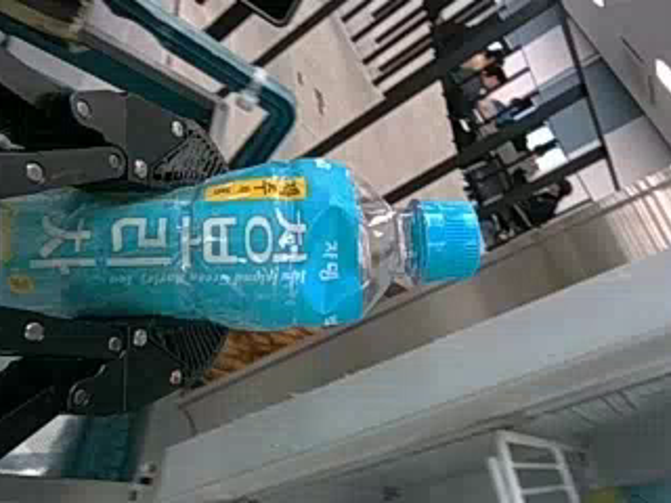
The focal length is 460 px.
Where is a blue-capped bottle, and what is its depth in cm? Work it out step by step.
Location: (273, 248)
Edges: (233, 173), (244, 328)
Size in pixels = √((244 − 233)² + (328 − 173)²) = 155 px
Real size ≈ 5.3 cm
Depth = focal length × real size ÷ size in pixels = 460 × 5.3 ÷ 155 = 15.7 cm
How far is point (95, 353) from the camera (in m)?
0.12
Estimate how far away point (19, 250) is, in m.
0.15
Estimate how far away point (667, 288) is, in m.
0.23
